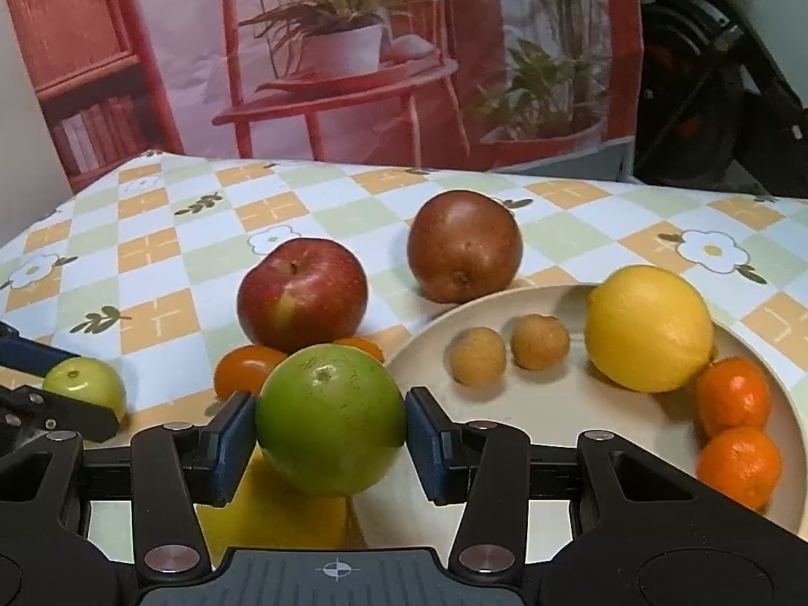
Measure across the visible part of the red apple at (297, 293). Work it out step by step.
Physical size ≈ 6.7 cm
Opposite edges: (237, 311), (365, 275)
Size in pixels = sqrt((365 - 237)^2 + (311 - 275)^2) = 133 px
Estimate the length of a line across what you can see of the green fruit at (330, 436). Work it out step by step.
Physical size ≈ 4.0 cm
Opposite edges: (330, 344), (330, 496)
Size in pixels = 496 - 344 = 152 px
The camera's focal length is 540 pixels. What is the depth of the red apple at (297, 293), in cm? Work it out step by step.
Depth = focal length * physical size / size in pixels = 540 * 6.7 / 133 = 27.2 cm
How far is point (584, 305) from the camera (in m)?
0.253
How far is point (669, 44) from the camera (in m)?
0.985
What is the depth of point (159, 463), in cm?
8.6
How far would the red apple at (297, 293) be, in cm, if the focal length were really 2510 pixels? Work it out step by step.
Depth = focal length * physical size / size in pixels = 2510 * 6.7 / 133 = 126.4 cm
